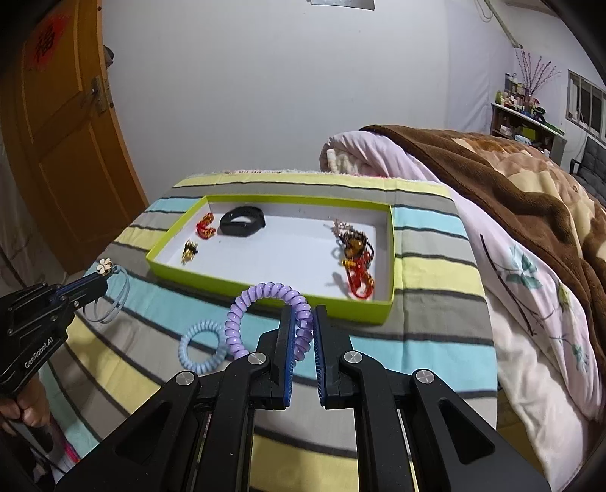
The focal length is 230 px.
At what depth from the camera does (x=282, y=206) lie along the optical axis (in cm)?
32.0

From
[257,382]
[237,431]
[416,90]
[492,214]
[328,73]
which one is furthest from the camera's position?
[416,90]

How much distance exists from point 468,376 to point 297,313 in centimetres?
16.0

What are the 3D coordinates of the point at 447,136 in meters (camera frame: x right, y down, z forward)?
(0.491, -0.398, 0.599)

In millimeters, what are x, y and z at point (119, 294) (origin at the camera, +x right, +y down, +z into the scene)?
(-251, 56, 245)

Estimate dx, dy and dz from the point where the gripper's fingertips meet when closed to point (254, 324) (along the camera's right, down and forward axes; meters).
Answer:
(-0.045, 0.030, 0.079)

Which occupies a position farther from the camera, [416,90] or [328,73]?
[416,90]

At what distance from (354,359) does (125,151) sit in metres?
1.139

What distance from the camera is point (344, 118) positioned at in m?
1.214

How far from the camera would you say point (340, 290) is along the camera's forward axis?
0.226 meters

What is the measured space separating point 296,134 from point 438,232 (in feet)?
3.884

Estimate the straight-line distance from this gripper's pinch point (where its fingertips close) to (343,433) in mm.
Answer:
99

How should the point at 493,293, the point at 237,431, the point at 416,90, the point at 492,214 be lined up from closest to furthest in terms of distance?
1. the point at 237,431
2. the point at 493,293
3. the point at 492,214
4. the point at 416,90

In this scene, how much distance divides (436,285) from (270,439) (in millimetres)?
209

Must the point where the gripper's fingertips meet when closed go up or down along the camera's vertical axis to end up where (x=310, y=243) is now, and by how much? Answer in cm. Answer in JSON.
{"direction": "up", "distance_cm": 4.9}

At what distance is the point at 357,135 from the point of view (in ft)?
1.987

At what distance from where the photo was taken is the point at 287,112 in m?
1.130

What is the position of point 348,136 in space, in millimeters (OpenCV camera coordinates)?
(139, -351, 624)

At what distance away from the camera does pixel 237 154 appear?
1.223 metres

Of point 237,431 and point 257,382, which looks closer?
point 237,431

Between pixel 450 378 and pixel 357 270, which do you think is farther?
pixel 357 270

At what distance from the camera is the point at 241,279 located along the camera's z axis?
0.249m

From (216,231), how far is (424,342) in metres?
0.293

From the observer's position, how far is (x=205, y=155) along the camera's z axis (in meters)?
1.173

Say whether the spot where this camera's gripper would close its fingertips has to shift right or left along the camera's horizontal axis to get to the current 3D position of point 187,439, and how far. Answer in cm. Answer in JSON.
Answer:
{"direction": "left", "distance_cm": 3.3}

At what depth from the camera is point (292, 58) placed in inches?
35.96

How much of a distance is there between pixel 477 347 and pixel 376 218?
19.9 cm
